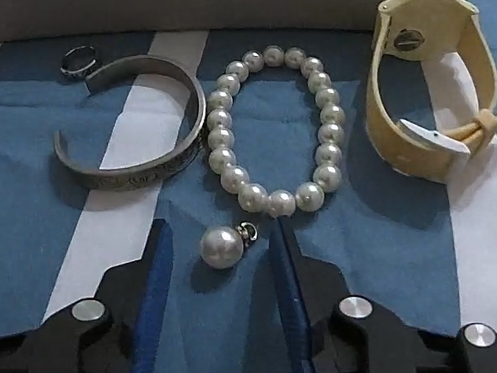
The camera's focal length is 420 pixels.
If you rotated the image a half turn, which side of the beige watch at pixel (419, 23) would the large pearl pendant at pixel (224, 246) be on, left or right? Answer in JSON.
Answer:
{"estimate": "right"}
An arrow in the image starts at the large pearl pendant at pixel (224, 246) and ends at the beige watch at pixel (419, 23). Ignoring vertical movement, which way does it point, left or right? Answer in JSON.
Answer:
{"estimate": "right"}
